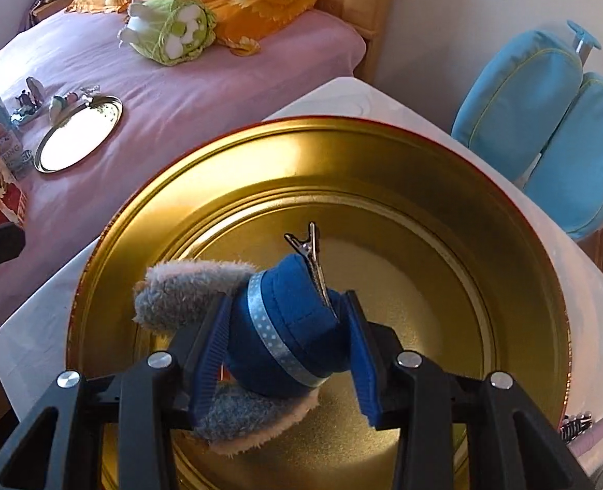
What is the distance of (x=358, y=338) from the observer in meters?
0.092

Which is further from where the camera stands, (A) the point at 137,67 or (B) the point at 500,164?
(A) the point at 137,67

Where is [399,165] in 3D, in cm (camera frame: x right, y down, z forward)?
(7.0, -5.6, 21.4)

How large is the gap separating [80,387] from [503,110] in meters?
0.725

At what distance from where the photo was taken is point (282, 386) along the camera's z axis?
0.375 ft

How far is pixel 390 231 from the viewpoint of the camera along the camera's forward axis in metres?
0.248

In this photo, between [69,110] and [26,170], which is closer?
[26,170]

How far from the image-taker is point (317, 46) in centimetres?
76.0

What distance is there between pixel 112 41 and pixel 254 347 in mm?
1231

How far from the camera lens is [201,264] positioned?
0.424 ft

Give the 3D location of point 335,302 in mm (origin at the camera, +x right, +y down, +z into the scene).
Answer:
(13, 22, 120)

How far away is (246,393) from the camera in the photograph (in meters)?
0.121

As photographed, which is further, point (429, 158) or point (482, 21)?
point (482, 21)

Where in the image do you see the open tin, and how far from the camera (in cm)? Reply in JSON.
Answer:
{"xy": [465, 211], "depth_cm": 20.4}

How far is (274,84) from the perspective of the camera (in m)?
0.700

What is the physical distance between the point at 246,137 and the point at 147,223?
0.259 feet

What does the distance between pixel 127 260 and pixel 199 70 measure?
71.6cm

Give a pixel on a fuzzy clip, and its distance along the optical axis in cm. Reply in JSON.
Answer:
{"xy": [285, 336], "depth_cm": 10.7}

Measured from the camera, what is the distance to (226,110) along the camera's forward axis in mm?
649
